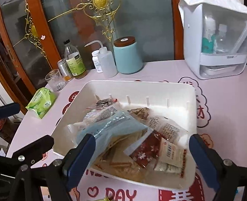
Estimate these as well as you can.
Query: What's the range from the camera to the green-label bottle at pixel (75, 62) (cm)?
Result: 54.6cm
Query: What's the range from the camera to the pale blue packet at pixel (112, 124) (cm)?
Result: 26.0cm
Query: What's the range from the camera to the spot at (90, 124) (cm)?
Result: 27.3cm
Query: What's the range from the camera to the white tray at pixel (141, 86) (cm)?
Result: 34.1cm
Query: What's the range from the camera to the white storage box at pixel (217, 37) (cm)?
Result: 30.6cm
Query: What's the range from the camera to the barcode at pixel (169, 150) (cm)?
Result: 22.9cm
